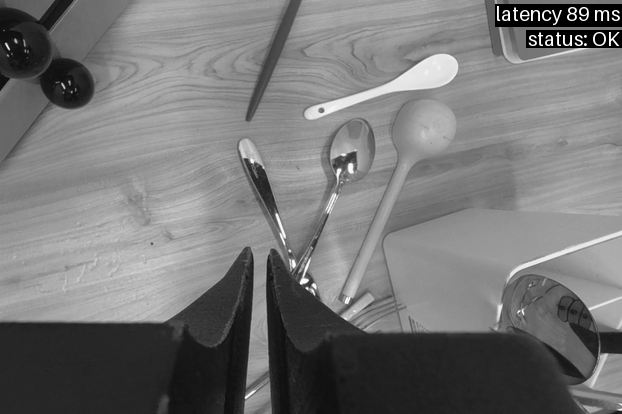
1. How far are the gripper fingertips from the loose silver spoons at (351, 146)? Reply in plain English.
The separation between the fingertips and the loose silver spoons at (351, 146) measures 175 mm.
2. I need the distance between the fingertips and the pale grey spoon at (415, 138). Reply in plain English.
Straight-line range from the fingertips to the pale grey spoon at (415, 138): 190 mm.
